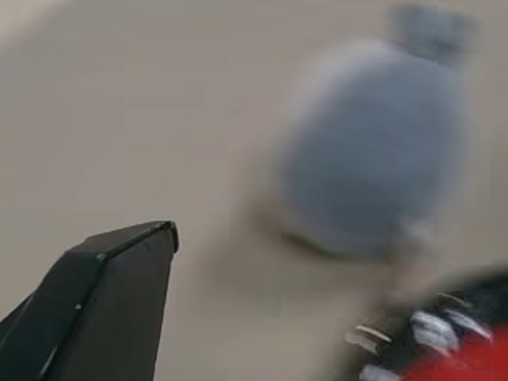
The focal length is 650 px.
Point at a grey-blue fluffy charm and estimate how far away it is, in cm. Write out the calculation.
Pixel: (374, 149)
Edges: (304, 101), (461, 157)
Apparent size = √((461 - 304)² + (157 - 101)²) = 167 px
Actual size ≈ 6.7 cm
Depth = focal length × actual size / apparent size = 650 × 6.7 / 167 = 26.1 cm
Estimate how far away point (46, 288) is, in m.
0.072
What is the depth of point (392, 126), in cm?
23.7
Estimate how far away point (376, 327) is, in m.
0.231
